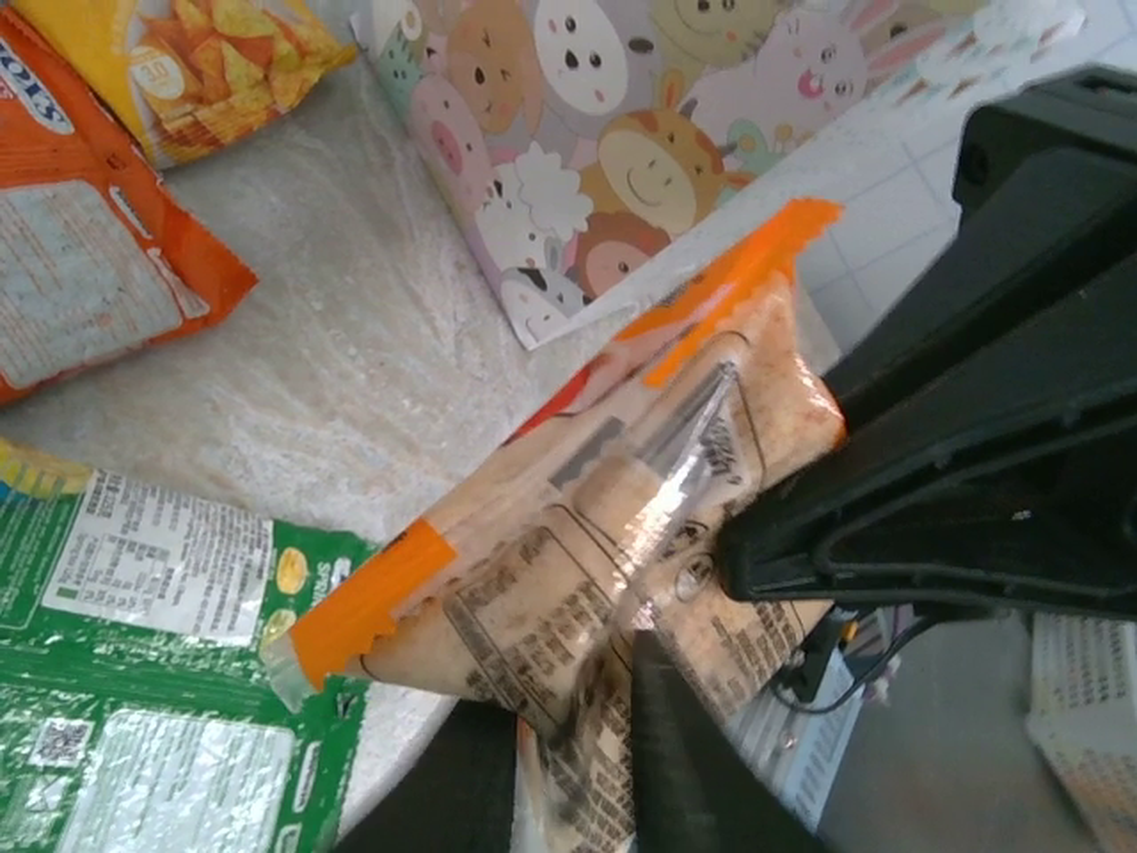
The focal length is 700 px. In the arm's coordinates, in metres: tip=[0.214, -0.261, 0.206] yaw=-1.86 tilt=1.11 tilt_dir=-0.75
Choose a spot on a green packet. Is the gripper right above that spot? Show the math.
Green packet: pixel (148, 733)
Where the gripper would land: (576, 669)
Offset right in the picture ≈ -0.015 m
Offset up in the picture ≈ -0.003 m
Picture right, in the arm's axes = (cos(yaw), sin(yaw)) = (cos(-1.86), sin(-1.86)) = (-0.285, -0.958)
Picture up, in the arm's axes = (-sin(yaw), cos(yaw)) = (0.958, -0.285)
Move = offset right · picture right + offset up · picture up = -0.015 · (-0.285, -0.958) + (-0.003) · (0.958, -0.285) = (0.001, 0.015) m
New position = tip + move = (0.214, -0.261) + (0.001, 0.015) = (0.215, -0.246) m
Length of the move = √(0.001² + 0.015²) = 0.015 m
Lined up (within 0.02 m)? 0.015 < 0.02, so yes
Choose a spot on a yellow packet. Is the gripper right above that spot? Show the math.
Yellow packet: pixel (190, 71)
Where the gripper would land: (576, 669)
Offset right in the picture ≈ -0.056 m
Offset up in the picture ≈ 0.247 m
Picture right, in the arm's axes = (cos(yaw), sin(yaw)) = (cos(-1.86), sin(-1.86)) = (-0.285, -0.958)
Picture up, in the arm's axes = (-sin(yaw), cos(yaw)) = (0.958, -0.285)
Move = offset right · picture right + offset up · picture up = -0.056 · (-0.285, -0.958) + 0.247 · (0.958, -0.285) = (0.253, -0.017) m
New position = tip + move = (0.214, -0.261) + (0.253, -0.017) = (0.467, -0.278) m
Length of the move = √(0.253² + (-0.017)²) = 0.254 m
Lined up (within 0.02 m)? 0.254 ≥ 0.02, so no
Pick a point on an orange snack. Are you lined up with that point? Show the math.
Orange snack: pixel (112, 271)
Where the gripper would land: (576, 669)
Offset right in the picture ≈ -0.059 m
Offset up in the picture ≈ 0.143 m
Picture right, in the arm's axes = (cos(yaw), sin(yaw)) = (cos(-1.86), sin(-1.86)) = (-0.285, -0.958)
Picture up, in the arm's axes = (-sin(yaw), cos(yaw)) = (0.958, -0.285)
Move = offset right · picture right + offset up · picture up = -0.059 · (-0.285, -0.958) + 0.143 · (0.958, -0.285) = (0.154, 0.016) m
New position = tip + move = (0.214, -0.261) + (0.154, 0.016) = (0.368, -0.245) m
Length of the move = √(0.154² + 0.016²) = 0.155 m
Lined up (within 0.02 m)? 0.155 ≥ 0.02, so no
